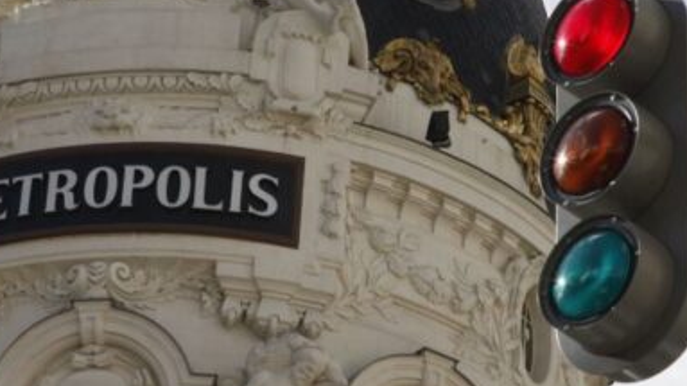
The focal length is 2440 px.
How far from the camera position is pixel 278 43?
912 inches

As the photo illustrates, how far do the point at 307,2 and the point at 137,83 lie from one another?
6.09ft

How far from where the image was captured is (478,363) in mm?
23222

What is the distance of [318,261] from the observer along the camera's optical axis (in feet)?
73.4

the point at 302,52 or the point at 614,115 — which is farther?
the point at 302,52

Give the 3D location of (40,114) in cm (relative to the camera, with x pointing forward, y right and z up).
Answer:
(2325, -289, 75)

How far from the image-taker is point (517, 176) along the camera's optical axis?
24637 millimetres

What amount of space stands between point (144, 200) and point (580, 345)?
1784 cm

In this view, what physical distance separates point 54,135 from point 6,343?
211 centimetres

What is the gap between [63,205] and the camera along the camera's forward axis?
2259 cm

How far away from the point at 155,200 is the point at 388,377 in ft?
8.82

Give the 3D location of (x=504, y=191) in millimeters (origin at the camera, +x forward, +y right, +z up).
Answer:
(24092, 1595, 18)

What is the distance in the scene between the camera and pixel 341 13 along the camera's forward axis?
77.2 feet

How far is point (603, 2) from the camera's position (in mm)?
4940

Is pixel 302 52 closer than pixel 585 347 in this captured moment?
No

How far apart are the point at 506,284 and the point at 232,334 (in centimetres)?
328

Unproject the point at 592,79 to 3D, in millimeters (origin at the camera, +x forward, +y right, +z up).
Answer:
(4891, 500, 227)

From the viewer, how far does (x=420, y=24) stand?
24776mm

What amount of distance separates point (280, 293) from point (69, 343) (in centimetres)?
196

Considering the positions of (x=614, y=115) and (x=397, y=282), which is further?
(x=397, y=282)

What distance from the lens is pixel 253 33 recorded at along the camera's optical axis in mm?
23250
